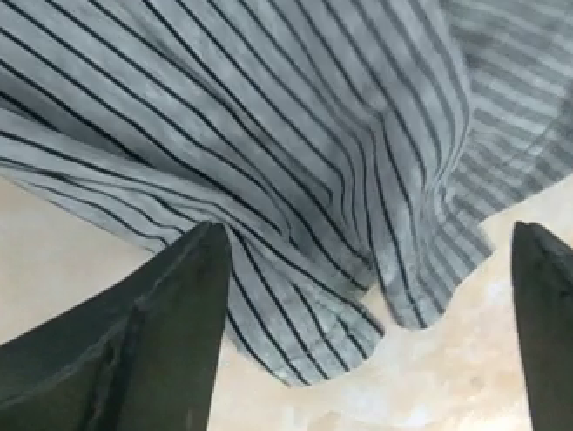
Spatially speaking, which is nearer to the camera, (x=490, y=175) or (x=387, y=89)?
(x=387, y=89)

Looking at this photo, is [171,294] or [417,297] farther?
[417,297]

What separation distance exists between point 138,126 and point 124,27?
26 millimetres

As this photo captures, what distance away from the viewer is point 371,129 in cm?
19.4

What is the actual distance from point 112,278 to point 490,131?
10.9 centimetres

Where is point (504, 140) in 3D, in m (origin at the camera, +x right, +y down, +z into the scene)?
(0.061, -0.021, 0.205)

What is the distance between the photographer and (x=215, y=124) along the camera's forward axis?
0.202 m

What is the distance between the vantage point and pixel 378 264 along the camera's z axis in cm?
19.5

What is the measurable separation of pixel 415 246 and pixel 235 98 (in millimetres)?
61

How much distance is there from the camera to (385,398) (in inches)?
9.35

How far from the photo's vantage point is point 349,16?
0.187 m

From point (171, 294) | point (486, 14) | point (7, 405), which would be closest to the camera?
point (7, 405)

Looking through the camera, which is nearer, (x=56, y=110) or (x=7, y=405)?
(x=7, y=405)

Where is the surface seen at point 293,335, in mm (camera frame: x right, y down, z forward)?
(3, 32, 208)

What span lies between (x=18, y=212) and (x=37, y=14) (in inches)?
1.96

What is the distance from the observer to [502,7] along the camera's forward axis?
185 mm

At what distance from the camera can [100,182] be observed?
0.195 metres

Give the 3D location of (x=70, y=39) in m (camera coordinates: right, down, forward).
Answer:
(-0.053, -0.044, 0.191)

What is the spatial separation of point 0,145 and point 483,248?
0.435 ft

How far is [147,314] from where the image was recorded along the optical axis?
10.0cm

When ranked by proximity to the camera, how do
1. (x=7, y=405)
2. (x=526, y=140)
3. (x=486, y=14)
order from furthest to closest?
1. (x=526, y=140)
2. (x=486, y=14)
3. (x=7, y=405)

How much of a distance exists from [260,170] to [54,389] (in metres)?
0.136

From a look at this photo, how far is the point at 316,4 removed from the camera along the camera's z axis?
19.3 centimetres
